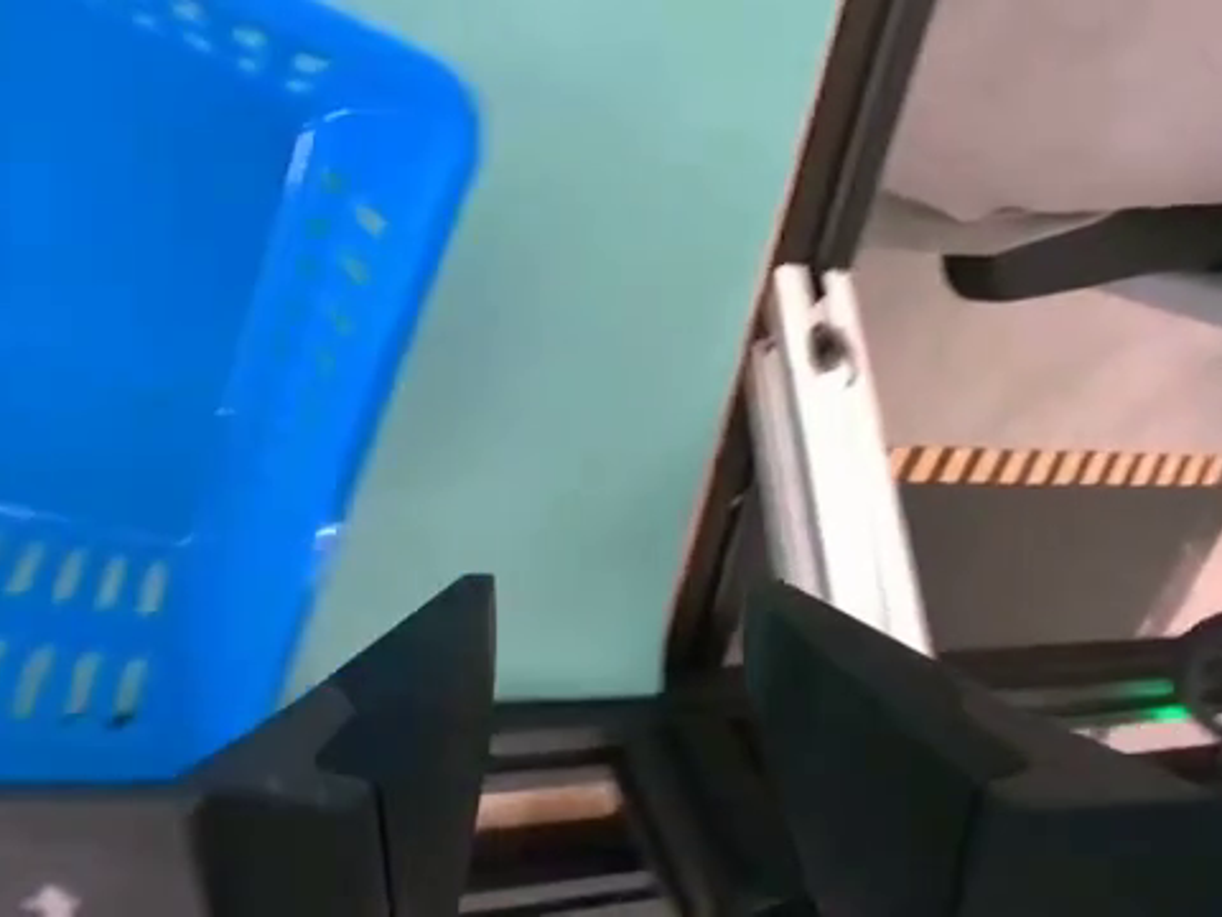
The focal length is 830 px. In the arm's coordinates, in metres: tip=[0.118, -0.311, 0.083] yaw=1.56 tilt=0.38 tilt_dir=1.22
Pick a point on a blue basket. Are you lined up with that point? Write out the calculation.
Blue basket: at (90, 207)
Going straight down, the gripper lands at: (460, 392)
Offset right in the image ~ -0.063 m
Offset up in the image ~ 0.042 m
Image right, in the arm's axes = (cos(yaw), sin(yaw)) = (cos(1.56), sin(1.56)) = (0.011, 1.000)
Image up, in the arm's axes = (-sin(yaw), cos(yaw)) = (-1.000, 0.011)
Move = offset right * image right + offset up * image up = -0.063 * (0.011, 1.000) + 0.042 * (-1.000, 0.011) = (-0.043, -0.063) m
New position = tip + move = (0.118, -0.311) + (-0.043, -0.063) = (0.075, -0.374) m
Distance to move = sqrt((-0.043)**2 + (-0.063)**2) = 0.076 m
Lined up (within 0.02 m)? 0.076 >= 0.02, so no
